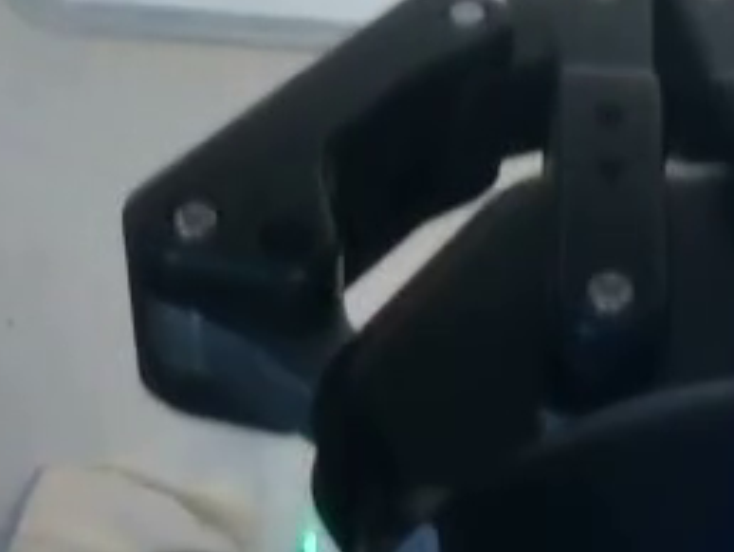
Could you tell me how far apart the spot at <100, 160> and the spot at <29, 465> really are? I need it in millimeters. roughly 224 millimeters
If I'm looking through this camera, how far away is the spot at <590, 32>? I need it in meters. roughly 0.177 meters
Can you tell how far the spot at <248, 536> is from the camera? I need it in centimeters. roughly 91.2 centimeters
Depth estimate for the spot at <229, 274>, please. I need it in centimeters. roughly 15.8 centimeters
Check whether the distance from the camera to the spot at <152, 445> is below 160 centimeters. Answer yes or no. yes
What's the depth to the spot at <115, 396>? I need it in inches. roughly 33.7 inches
